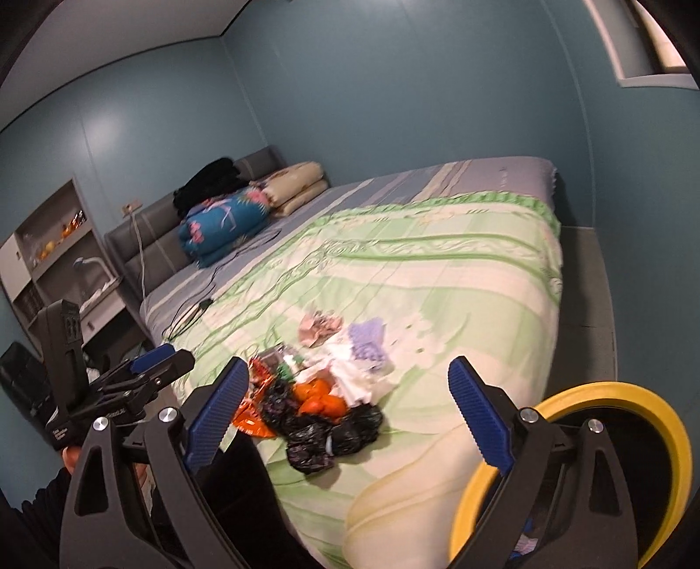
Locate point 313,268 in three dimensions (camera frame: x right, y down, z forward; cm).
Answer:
(-10.7, -4.7, 79.8)

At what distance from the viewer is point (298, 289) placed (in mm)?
727

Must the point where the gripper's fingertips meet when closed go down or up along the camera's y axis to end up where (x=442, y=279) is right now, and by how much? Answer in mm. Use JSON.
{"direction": "up", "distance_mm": 45}

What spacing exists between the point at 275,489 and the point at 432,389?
246 mm

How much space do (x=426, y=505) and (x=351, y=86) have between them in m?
2.143

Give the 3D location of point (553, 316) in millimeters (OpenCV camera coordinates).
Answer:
(364, 58, 377)

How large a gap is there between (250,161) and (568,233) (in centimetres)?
263.6

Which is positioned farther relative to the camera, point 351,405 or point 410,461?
point 351,405

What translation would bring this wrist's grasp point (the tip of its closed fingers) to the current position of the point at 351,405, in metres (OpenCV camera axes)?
(0.001, 0.108, 0.171)

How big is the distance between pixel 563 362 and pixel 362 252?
2.603 ft

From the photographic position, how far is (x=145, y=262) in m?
1.595

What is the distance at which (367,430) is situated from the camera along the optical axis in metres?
0.266

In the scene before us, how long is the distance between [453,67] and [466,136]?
0.462m

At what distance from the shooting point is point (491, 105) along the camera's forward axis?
1137 mm

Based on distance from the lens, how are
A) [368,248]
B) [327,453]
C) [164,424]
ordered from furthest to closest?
[368,248]
[327,453]
[164,424]

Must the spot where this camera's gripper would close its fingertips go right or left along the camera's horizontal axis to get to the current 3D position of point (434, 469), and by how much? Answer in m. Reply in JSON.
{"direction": "right", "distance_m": 0.087}

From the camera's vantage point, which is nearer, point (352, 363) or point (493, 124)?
point (352, 363)

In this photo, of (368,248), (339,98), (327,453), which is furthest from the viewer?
(339,98)

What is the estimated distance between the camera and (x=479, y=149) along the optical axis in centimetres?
136.5

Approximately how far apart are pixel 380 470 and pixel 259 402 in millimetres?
207

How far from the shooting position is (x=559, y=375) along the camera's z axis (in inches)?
25.78

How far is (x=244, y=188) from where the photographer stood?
1711 mm

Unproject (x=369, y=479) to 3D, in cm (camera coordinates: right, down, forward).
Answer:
(2.1, 21.3, 23.6)

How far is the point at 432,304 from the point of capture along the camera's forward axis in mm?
440

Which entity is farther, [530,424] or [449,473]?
[449,473]

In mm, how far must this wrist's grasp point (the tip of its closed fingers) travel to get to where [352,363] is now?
246

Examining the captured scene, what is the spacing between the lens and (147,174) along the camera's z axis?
1.616m
